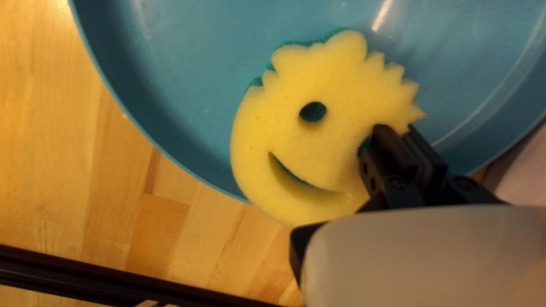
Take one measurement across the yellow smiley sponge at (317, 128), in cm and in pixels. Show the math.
Actual size: about 9.7 cm
Opposite edges: (263, 210), (368, 53)
Size in the image = sqrt((368 - 263)^2 + (210 - 53)^2) = 189 px
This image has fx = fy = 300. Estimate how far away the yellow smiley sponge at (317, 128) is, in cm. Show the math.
Distance = focal length * actual size / size in the image = 300 * 9.7 / 189 = 15.4 cm
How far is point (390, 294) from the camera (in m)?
0.060
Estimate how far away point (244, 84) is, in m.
0.175
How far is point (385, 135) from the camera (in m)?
0.138
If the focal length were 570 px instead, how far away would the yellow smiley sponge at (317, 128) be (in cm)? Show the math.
Distance = focal length * actual size / size in the image = 570 * 9.7 / 189 = 29.3 cm
